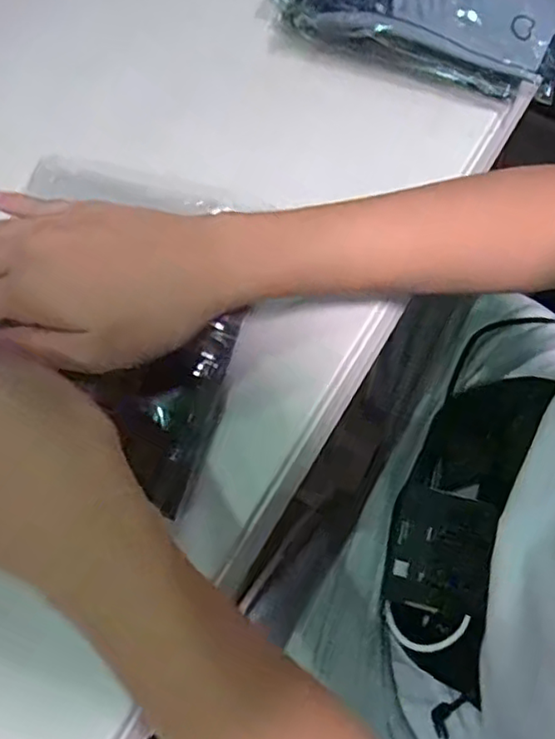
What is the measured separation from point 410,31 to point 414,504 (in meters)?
0.343

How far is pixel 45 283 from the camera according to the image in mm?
331

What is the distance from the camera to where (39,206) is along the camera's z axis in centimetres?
38.0

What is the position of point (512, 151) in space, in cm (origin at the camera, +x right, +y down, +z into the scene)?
(41.2, -38.4, 99.0)

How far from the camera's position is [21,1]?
0.615m

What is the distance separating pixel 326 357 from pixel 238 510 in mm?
111

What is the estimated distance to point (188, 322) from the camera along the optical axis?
1.117ft

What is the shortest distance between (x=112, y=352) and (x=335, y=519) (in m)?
0.317

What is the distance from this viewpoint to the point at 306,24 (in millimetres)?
453

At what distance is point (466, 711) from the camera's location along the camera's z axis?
18.38 inches

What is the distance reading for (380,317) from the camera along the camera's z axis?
1.352ft

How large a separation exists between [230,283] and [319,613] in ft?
1.018

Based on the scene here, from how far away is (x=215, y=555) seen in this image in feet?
1.213

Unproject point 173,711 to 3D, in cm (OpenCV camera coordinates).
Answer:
(-3.9, 14.2, 28.9)

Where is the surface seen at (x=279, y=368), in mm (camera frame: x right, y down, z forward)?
(5, -3, 413)

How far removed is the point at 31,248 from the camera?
1.097ft

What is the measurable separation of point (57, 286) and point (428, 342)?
36.0 centimetres

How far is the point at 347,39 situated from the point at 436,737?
53.2 centimetres
